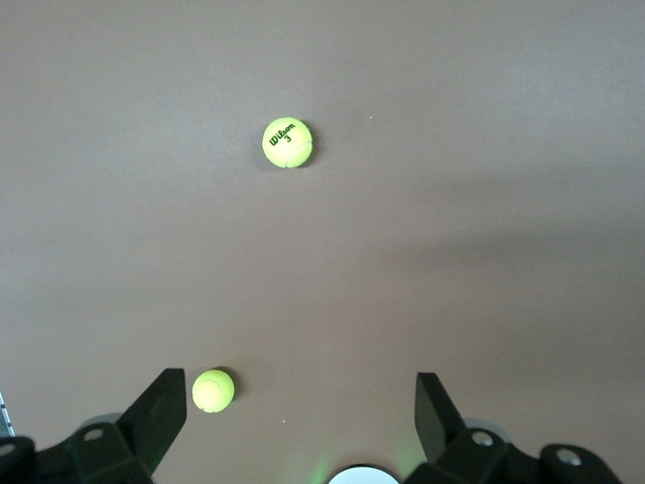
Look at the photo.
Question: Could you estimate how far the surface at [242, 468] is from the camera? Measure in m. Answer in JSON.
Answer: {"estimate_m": 0.725}

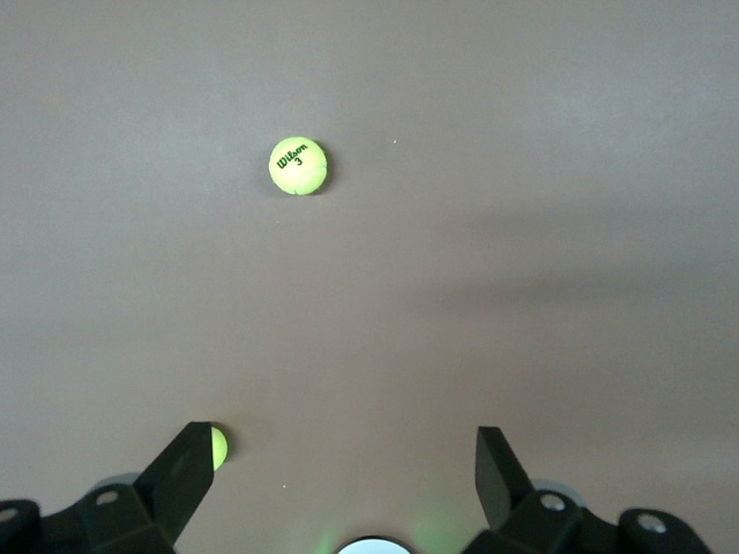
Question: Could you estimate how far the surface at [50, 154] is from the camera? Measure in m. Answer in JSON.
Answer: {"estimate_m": 0.574}

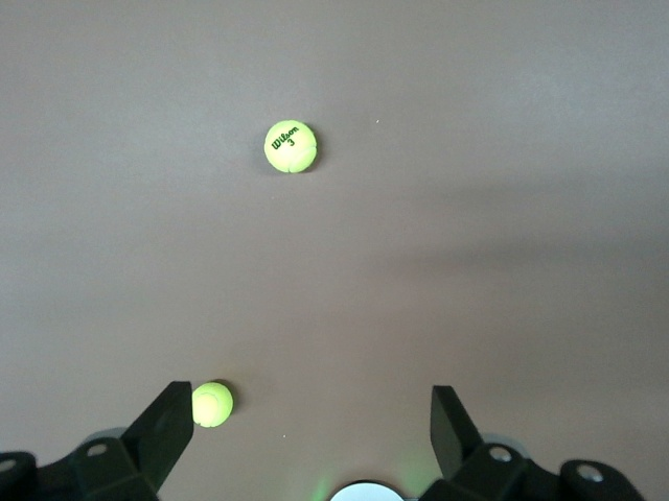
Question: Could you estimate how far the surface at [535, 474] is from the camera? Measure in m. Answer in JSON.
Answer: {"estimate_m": 0.105}

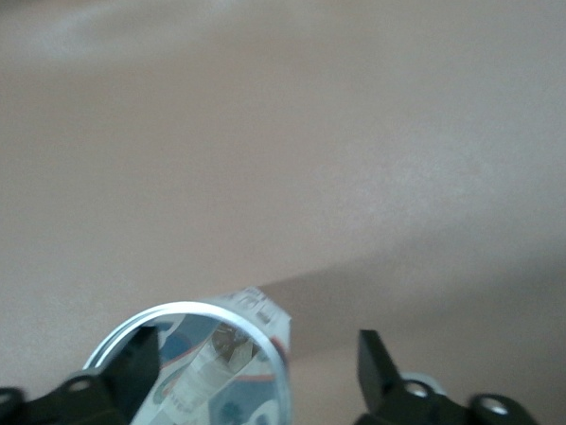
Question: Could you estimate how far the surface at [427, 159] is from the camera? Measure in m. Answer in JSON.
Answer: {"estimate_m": 0.356}

